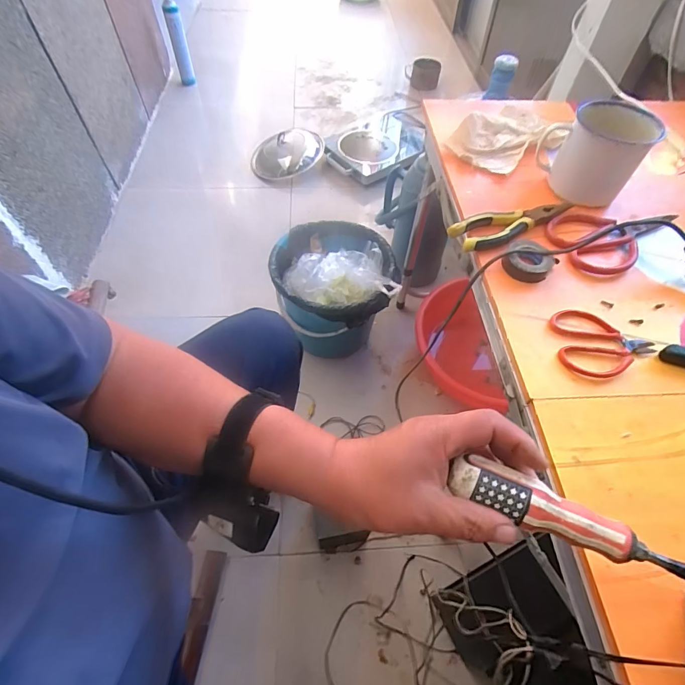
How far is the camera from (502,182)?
58.2 cm

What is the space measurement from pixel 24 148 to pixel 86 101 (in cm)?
37.7

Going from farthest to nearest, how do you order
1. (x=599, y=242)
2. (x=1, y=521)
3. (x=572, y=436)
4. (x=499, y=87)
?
(x=499, y=87), (x=599, y=242), (x=572, y=436), (x=1, y=521)

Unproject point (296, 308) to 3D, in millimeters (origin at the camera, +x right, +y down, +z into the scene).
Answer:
(-101, -74, 851)

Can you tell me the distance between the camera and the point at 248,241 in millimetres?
1484

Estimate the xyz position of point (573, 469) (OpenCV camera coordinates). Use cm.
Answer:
(20.3, 11.2, 34.4)

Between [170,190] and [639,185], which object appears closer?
[639,185]

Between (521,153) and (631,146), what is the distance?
15.6cm

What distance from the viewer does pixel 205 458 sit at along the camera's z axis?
288 millimetres

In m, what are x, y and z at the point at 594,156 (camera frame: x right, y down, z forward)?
(0.318, -0.234, 0.493)

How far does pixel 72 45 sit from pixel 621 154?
56.54 inches

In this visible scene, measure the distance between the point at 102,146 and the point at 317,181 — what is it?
721 mm

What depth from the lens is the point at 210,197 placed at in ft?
5.10

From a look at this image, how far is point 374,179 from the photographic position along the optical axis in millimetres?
1434

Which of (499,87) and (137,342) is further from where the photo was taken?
(499,87)

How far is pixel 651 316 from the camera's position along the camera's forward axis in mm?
439

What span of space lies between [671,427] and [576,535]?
0.683 ft

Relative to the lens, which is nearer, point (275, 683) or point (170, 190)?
point (275, 683)

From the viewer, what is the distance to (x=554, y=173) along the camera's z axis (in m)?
0.54

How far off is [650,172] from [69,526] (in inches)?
31.68

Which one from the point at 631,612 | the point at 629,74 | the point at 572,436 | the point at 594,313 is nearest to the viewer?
the point at 631,612

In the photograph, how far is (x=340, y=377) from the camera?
3.274ft

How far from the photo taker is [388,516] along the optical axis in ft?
0.81
